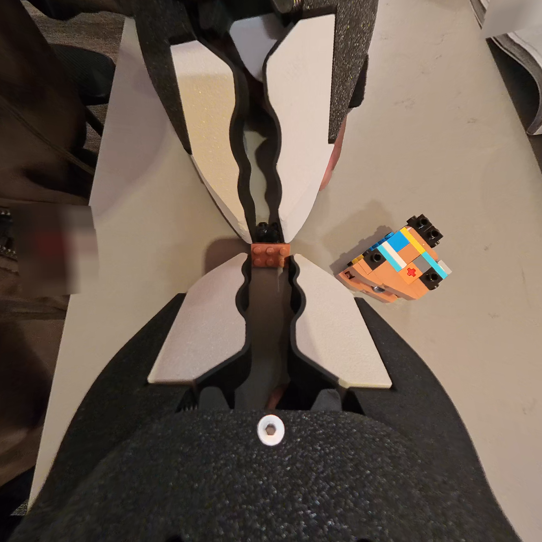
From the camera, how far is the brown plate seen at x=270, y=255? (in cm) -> 14.1 centimetres.
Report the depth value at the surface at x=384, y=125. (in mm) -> 171 millimetres.
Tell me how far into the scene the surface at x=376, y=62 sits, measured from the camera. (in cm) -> 18.3 centimetres.
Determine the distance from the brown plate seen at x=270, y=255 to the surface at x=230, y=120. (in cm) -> 7.2 centimetres.
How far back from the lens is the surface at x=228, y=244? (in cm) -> 15.4 centimetres.
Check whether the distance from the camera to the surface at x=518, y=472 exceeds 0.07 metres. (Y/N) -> Y.
